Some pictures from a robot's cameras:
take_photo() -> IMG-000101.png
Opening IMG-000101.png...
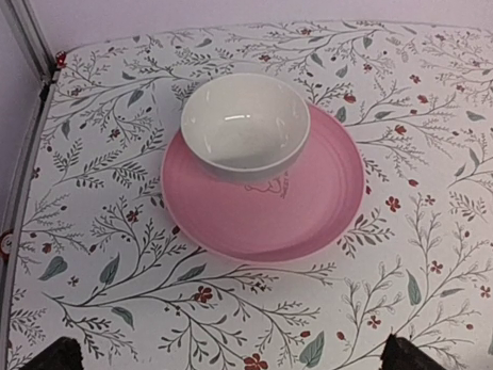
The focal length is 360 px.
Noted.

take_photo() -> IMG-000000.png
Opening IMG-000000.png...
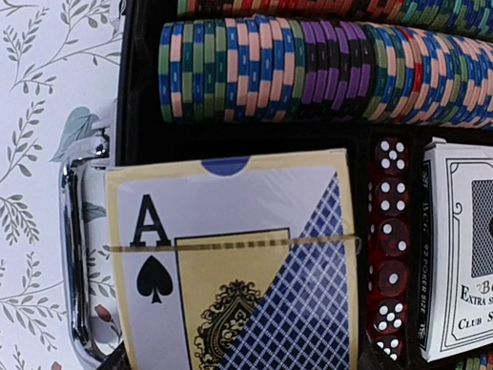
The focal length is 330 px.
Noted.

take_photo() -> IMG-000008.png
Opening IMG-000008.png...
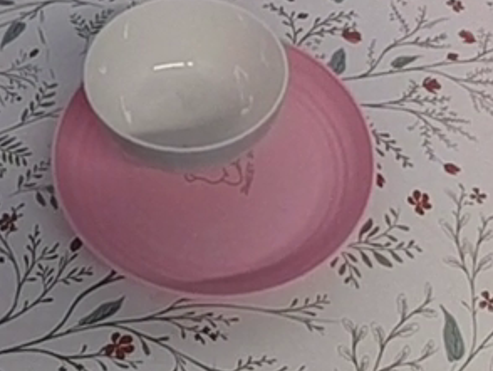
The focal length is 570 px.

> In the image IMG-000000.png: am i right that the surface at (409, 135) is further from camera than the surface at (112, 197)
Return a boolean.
True
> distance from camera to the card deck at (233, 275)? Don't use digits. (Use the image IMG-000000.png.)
Eight centimetres
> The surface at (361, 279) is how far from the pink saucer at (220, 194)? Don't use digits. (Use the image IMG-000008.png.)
Ten centimetres
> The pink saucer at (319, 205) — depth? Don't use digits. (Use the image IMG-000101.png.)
Thirty-five centimetres
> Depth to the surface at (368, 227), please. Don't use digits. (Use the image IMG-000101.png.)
Thirty-four centimetres
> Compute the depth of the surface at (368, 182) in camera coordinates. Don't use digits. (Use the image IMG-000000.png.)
Twelve centimetres
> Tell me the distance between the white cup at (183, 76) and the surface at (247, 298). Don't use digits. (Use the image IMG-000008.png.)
Fourteen centimetres
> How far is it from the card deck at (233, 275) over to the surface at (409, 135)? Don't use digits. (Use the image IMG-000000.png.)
Nine centimetres
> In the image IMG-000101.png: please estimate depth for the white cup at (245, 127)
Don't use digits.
Thirty-seven centimetres
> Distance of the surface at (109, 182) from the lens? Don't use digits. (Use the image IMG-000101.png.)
Thirty-seven centimetres
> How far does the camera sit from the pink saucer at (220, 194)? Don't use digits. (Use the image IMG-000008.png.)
Thirty-five centimetres
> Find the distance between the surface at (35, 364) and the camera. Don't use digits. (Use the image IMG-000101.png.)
Seven centimetres
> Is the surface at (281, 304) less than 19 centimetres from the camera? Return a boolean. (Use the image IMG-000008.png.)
False
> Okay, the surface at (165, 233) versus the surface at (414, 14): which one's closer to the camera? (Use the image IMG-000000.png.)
The surface at (165, 233)
